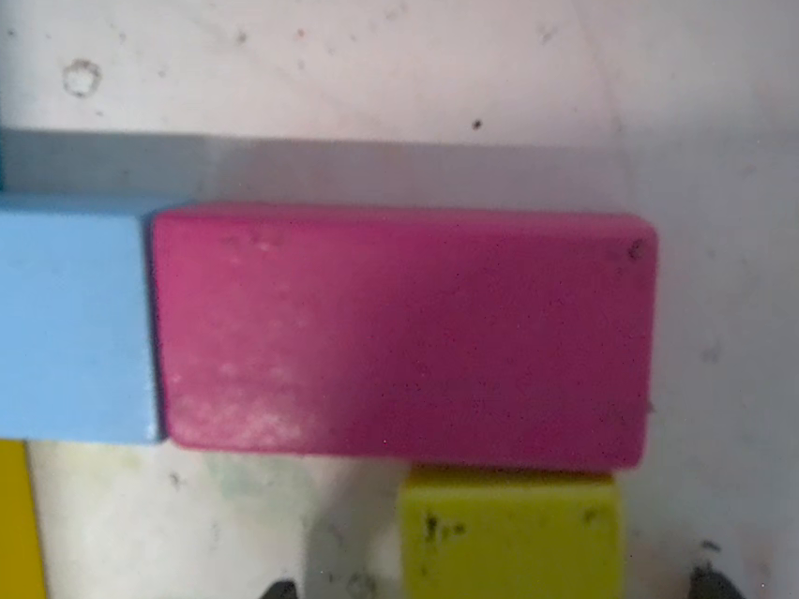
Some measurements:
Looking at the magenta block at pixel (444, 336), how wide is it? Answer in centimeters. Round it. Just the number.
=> 3
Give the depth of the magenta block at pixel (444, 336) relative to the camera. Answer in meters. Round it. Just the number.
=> 0.07
